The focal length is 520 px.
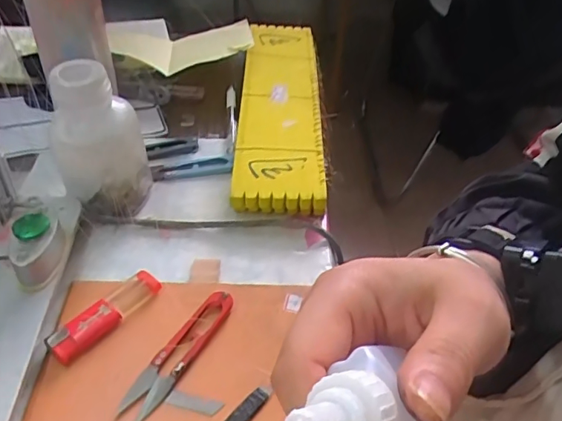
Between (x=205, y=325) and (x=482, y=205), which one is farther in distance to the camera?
(x=205, y=325)

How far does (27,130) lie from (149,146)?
0.407ft

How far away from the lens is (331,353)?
0.168 m

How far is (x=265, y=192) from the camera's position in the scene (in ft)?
1.391

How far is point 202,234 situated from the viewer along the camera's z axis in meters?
0.420

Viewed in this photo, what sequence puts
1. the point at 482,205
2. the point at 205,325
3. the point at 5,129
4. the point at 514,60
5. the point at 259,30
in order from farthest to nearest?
the point at 514,60
the point at 259,30
the point at 5,129
the point at 205,325
the point at 482,205

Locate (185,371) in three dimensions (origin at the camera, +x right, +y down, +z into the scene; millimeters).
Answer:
(-60, 101, 324)

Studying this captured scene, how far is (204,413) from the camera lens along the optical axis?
1.009 feet

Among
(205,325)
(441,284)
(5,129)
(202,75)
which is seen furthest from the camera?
(202,75)

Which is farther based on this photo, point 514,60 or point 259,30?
point 514,60

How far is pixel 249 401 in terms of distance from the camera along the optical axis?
12.39 inches

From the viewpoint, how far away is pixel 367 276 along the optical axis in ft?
0.629

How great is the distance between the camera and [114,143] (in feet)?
1.242

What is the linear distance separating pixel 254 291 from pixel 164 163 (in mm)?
171

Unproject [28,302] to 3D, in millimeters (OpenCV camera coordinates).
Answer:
(-162, 59, 330)

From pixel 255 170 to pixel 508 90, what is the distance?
0.809 m

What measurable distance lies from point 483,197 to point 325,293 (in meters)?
0.175

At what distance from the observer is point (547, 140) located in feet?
1.184

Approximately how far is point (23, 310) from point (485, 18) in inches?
40.94

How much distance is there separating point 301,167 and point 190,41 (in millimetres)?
324

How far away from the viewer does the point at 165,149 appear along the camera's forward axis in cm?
49.7

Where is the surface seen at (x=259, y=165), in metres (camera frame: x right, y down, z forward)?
(-0.019, -0.039, 0.452)

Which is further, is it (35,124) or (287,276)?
(35,124)
